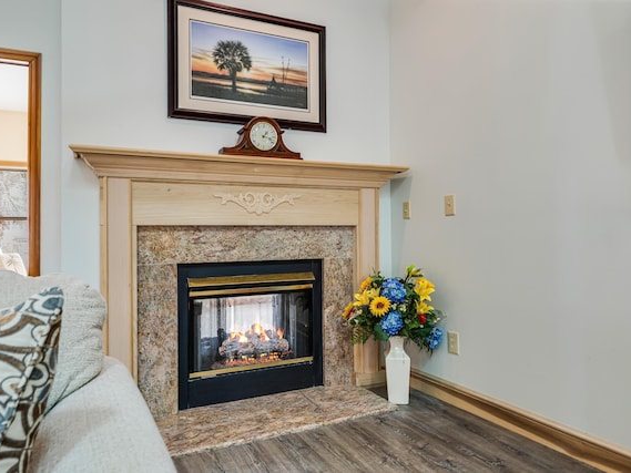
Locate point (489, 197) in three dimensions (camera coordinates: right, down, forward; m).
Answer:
(0.96, -0.21, 2.38)

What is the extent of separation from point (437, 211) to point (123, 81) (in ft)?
6.71

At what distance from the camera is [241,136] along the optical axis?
2.63m

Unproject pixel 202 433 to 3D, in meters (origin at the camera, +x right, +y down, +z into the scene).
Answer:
(-0.58, 1.01, 2.16)

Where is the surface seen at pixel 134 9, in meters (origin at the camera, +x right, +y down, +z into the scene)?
(-1.04, -1.31, 2.43)

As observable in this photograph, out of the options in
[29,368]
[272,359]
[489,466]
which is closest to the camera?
[29,368]

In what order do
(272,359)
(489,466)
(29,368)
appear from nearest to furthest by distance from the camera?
(29,368) < (489,466) < (272,359)

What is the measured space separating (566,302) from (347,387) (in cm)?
146

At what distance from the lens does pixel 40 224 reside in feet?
7.76

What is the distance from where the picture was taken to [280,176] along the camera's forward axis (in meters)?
2.64

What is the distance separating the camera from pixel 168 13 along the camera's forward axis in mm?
2504

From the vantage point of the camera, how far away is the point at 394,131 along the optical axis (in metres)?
3.14

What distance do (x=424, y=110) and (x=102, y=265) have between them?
220cm

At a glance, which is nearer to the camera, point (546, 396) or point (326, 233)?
point (546, 396)

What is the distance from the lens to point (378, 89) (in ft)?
10.4

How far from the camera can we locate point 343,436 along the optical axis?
85.2 inches

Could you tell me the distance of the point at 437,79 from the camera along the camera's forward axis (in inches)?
108

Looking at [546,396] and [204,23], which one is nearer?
[546,396]

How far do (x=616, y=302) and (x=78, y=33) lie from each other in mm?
2948

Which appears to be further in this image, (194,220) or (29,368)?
(194,220)

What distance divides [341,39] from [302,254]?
1563 millimetres

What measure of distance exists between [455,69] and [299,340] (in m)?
1.99

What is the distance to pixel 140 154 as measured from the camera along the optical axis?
87.8 inches
